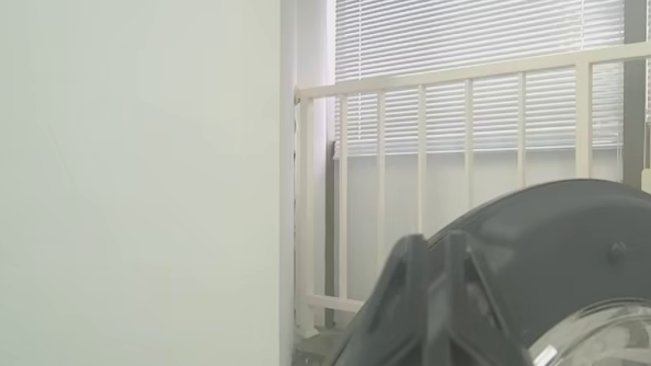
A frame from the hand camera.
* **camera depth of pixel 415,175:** 1.55 metres
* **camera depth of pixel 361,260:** 1.71 metres
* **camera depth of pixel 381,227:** 1.65 metres
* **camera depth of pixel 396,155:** 1.60 metres
